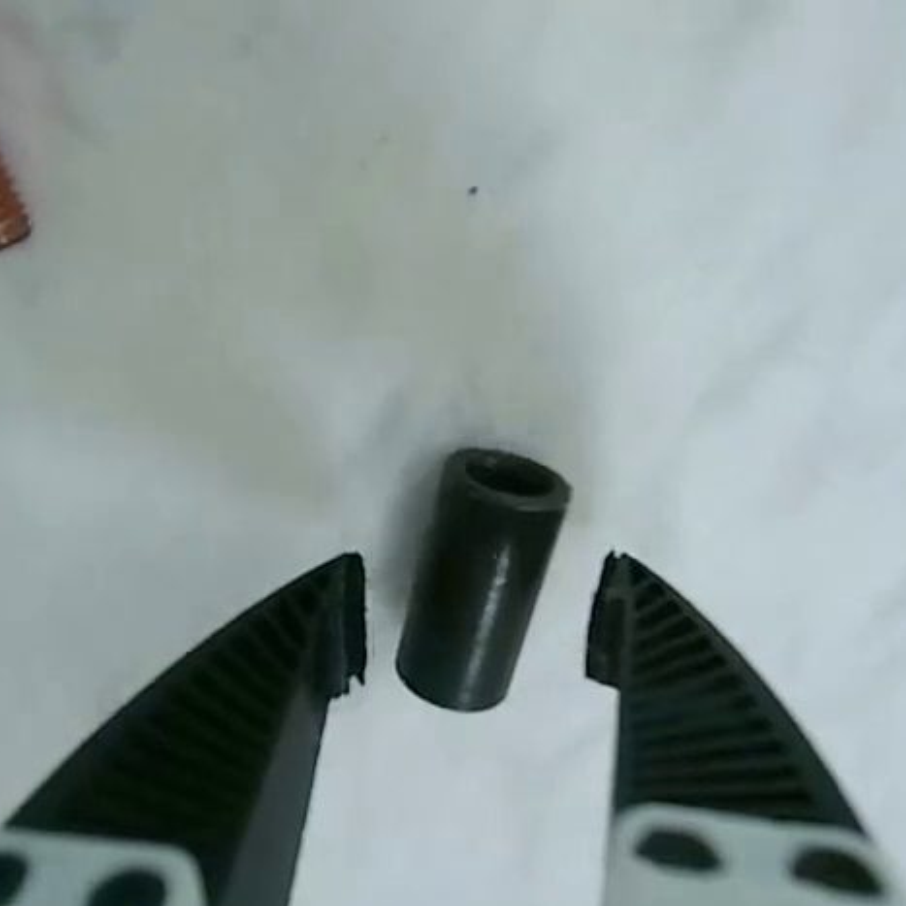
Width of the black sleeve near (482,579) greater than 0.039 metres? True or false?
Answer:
False.
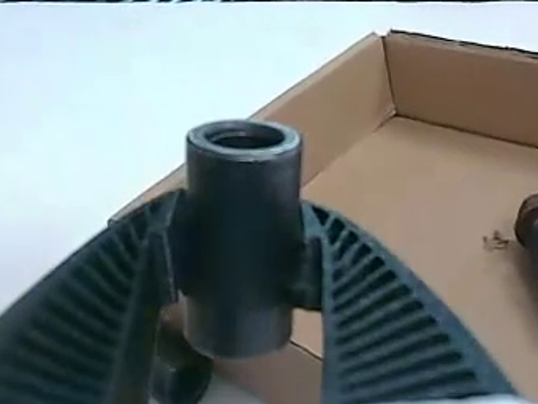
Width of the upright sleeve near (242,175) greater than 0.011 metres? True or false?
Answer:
True.
